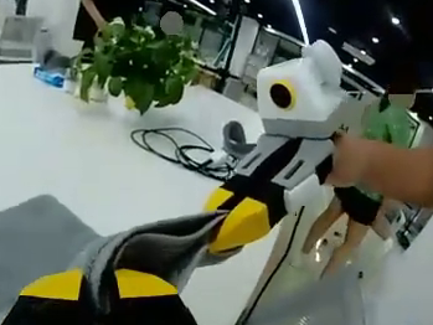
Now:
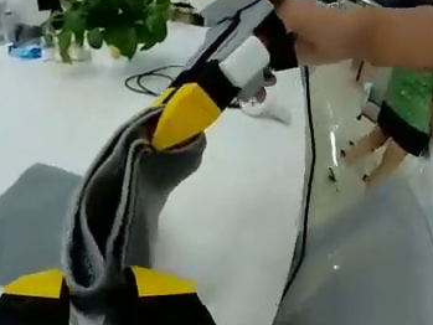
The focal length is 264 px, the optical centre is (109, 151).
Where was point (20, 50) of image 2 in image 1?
[45, 74]
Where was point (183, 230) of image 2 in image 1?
hidden
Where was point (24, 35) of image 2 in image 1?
[52, 61]
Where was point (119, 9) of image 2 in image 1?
[145, 64]
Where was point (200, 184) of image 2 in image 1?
hidden
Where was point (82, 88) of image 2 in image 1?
[92, 129]
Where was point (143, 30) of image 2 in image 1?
[160, 89]
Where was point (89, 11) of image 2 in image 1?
[118, 60]
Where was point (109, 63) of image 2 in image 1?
[122, 112]
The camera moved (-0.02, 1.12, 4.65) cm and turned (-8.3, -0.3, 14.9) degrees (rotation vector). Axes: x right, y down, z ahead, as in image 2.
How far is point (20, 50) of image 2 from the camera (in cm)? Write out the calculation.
In image 1: (45, 74)
Lens distortion: too large to triangulate
Depth ≈ 87.6 cm
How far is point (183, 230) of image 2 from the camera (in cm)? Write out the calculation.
In image 1: hidden, so can't triangulate
Depth ≈ 30.6 cm
